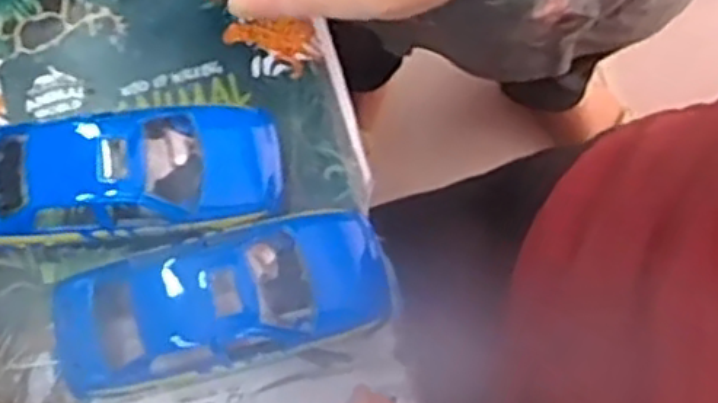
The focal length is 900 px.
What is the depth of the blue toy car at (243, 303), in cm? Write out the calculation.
Endpoints: (54, 341), (385, 260)
Actual size: about 13.4 cm
Apparent size = sqrt((385 - 54)^2 + (341 - 260)^2) = 341 px
Depth = focal length * actual size / apparent size = 900 * 13.4 / 341 = 35.4 cm
